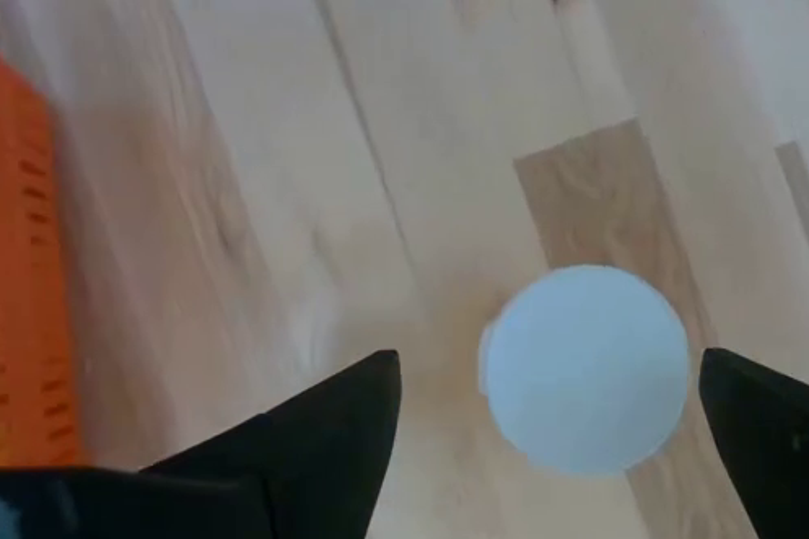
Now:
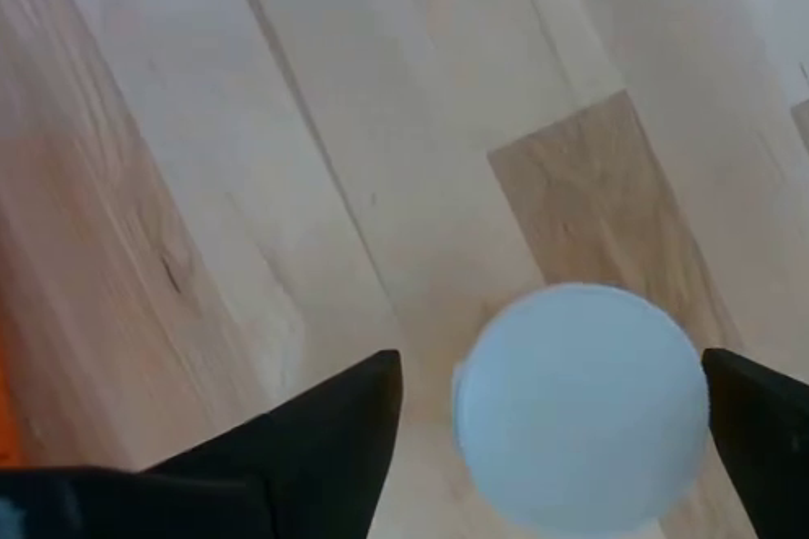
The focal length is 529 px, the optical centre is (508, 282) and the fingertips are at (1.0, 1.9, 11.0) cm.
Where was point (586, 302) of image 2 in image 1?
[597, 282]
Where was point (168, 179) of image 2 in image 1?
[231, 152]
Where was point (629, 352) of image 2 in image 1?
[629, 326]
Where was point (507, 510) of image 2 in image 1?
[520, 446]
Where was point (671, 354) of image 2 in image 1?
[664, 331]
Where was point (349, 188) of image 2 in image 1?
[391, 181]
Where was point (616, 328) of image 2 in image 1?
[619, 305]
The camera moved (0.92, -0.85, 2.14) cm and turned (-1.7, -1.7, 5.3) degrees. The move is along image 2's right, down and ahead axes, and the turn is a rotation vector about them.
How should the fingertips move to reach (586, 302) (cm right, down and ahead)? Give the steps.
Match in image 1: (597, 282)
Lens distortion: small
With the camera's turn undone = (597, 282) rotated by (1.7, 1.7, -5.3) degrees = (612, 257)
Disparity in y = 257 - 302 = -45 px
Pixels from centre = 257 - 282 = -25 px
Depth = (focal length · move down - pixels from centre · move ahead) / disparity = (529 · (-0.85) - (-25) · 2.14) / (-45) = (-449.65 - (-53.5)) / (-45) = -396.15 / (-45) = 8.8 cm
Right of the camera = (x - centre x) · depth / focal length = (586 - 508) · 8.8 / 529 = 1.3 cm
Down from the camera = (y - centre y) · depth / focal length = (302 - 282) · 8.8 / 529 = 0.3 cm
Offset = (right, down, depth) - fingertips = (1.3, 0.3, 8.8) - (1.0, 1.9, 11.0) = (0.3, -1.6, -2.2) cm
Between the fingers? no
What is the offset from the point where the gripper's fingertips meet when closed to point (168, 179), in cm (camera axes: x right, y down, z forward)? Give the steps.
Match in image 1: (231, 152)
Lens distortion: small
With the camera's turn undone = (231, 152) rotated by (1.7, 1.7, -5.3) degrees = (237, 163)
Disparity in x = 237 - 168 = 69 px
Pixels from centre = 237 - 508 = -271 px
Depth = (focal length · move right - pixels from centre · move ahead) / disparity = (529 · 0.92 - (-271) · 2.14) / 69 = (486.68 - (-579.94)) / 69 = 1066.62 / 69 = 15.5 cm
Right of the camera = (x - centre x) · depth / focal length = (168 - 508) · 15.5 / 529 = -10.0 cm
Down from the camera = (y - centre y) · depth / focal length = (179 - 282) · 15.5 / 529 = -3.0 cm
Offset = (right, down, depth) - fingertips = (-10.0, -3.0, 15.5) - (1.0, 1.9, 11.0) = (-11.0, -4.9, 4.5) cm
Between the fingers? no
